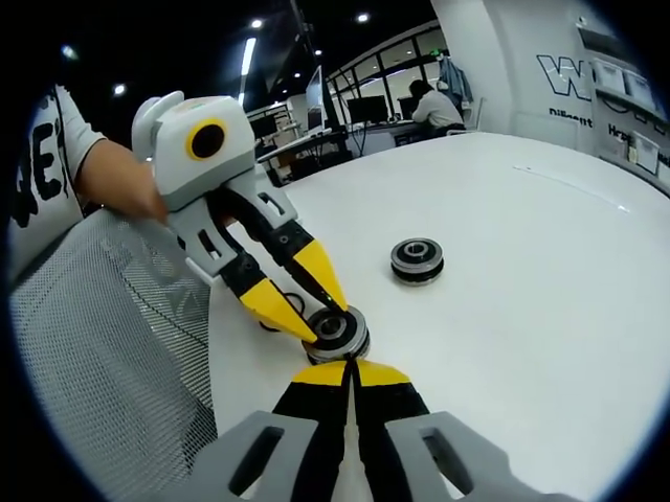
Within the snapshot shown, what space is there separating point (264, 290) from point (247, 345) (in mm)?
73

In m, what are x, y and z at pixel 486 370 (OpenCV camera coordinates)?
(0.079, 0.063, 0.093)

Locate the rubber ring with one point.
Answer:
(361, 339)

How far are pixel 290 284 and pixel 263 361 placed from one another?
0.09 meters

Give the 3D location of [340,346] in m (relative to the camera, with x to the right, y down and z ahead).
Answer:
(-0.002, 0.051, 0.118)

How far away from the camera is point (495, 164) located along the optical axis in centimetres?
37.2

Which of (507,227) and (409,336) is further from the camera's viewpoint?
(507,227)

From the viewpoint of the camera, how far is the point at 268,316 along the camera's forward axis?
0.11m

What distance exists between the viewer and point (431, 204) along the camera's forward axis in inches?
10.92

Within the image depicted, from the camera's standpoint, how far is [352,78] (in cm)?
361.5

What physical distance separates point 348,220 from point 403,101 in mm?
3474

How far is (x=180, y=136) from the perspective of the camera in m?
0.09

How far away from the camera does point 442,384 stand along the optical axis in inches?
3.83

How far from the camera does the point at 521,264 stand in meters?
0.15

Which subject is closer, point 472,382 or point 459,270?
point 472,382

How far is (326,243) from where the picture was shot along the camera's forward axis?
0.26 metres

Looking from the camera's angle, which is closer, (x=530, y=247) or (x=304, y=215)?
(x=530, y=247)

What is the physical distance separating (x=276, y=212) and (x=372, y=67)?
4737mm
